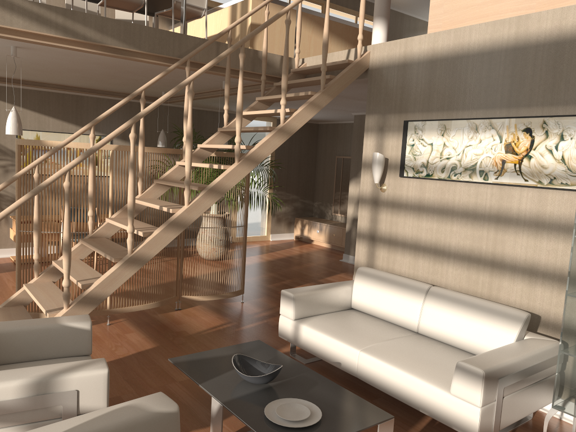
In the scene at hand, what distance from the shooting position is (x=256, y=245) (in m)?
9.20

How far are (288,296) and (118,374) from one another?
53.2 inches

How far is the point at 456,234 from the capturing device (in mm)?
3950

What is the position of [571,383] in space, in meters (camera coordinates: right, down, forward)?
(1.63, 0.96, 2.88)

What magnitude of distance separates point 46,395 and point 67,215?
1.32 meters

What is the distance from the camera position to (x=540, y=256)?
3429 mm

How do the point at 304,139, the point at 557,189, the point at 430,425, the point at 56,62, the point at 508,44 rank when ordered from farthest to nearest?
the point at 304,139 > the point at 56,62 > the point at 508,44 > the point at 557,189 > the point at 430,425

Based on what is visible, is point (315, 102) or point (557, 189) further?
point (315, 102)

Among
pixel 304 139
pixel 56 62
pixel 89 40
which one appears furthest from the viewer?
pixel 304 139

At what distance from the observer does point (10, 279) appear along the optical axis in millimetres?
5923

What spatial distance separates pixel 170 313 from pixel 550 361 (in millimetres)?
3412

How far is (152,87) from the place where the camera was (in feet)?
22.5

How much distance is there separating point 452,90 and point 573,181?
1.18 meters

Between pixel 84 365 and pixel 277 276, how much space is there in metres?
4.59

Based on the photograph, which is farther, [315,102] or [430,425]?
[315,102]

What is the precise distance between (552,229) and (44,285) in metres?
3.77

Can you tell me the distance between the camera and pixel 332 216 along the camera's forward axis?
32.8 ft

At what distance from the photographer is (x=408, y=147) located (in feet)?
14.1

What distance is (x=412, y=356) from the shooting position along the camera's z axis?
3175mm

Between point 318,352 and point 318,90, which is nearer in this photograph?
point 318,352

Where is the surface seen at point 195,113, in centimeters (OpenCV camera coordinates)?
(-159, -175, 856)

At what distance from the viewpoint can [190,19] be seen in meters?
5.75

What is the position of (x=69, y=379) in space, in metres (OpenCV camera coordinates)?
(-0.99, 0.74, 2.25)
